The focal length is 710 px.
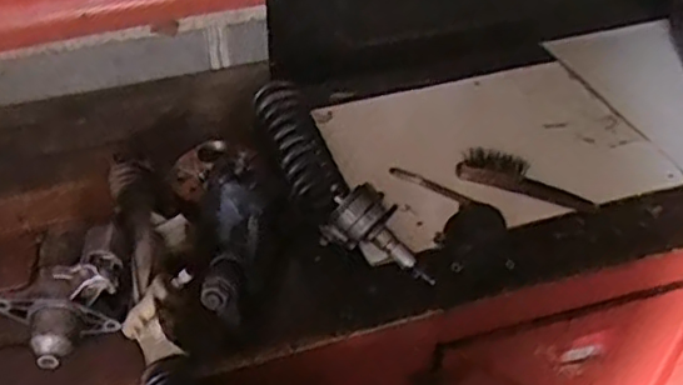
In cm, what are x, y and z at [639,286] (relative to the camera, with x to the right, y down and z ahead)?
(41.8, 13.2, 99.2)

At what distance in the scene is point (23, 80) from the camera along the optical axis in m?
1.192

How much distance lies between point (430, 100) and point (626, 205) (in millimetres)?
379

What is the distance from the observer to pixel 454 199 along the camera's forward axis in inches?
40.53

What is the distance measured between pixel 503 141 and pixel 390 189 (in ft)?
0.827

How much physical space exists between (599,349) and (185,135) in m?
0.753

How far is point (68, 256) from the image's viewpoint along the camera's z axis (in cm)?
90.0

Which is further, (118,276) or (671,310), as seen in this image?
(671,310)

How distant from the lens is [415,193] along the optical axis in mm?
1049

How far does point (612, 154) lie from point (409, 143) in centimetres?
32.6

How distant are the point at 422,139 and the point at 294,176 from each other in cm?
28.3

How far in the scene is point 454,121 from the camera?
1216 millimetres

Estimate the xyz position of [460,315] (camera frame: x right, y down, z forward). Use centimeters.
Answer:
(15.9, 16.4, 94.2)

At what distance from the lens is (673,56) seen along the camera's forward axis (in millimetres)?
1292

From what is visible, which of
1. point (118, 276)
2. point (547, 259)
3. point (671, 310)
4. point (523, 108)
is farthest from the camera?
point (523, 108)

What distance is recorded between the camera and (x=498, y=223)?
3.092 ft

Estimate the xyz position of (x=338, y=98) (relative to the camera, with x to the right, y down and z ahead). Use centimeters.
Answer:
(-0.5, -16.3, 121.9)

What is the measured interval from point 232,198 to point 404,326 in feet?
0.920

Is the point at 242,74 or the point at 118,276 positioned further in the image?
the point at 242,74

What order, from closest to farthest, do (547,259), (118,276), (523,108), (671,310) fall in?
(118,276)
(547,259)
(671,310)
(523,108)

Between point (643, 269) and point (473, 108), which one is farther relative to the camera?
point (473, 108)

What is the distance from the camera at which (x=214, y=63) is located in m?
1.279

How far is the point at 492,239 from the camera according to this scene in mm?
936
